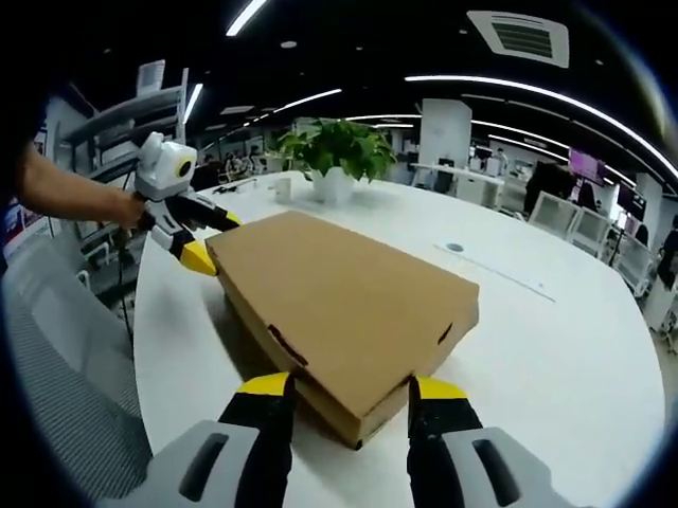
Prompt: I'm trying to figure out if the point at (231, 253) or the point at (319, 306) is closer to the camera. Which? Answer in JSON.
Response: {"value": "point at (319, 306)"}

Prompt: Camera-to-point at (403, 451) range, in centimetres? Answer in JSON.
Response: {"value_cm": 13}

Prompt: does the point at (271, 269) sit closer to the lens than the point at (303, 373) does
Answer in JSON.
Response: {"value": false}

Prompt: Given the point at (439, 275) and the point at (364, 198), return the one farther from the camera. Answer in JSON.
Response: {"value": "point at (364, 198)"}

